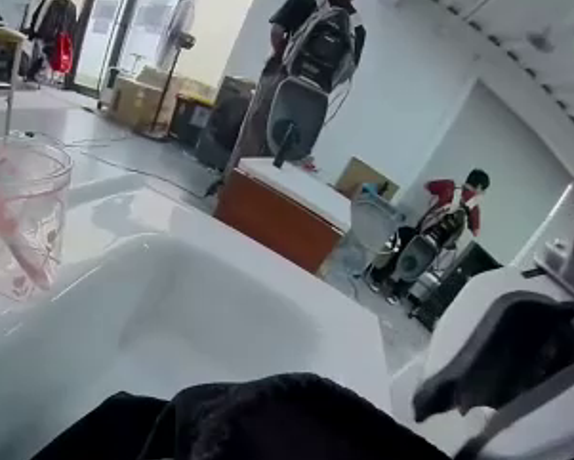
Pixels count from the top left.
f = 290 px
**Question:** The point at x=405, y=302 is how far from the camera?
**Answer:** approximately 3.27 m

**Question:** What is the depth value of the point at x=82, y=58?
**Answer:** approximately 3.38 m

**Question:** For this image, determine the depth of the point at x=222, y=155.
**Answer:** approximately 2.87 m

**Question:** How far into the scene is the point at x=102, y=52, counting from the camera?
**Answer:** approximately 3.36 m

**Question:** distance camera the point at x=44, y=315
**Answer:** approximately 0.14 m

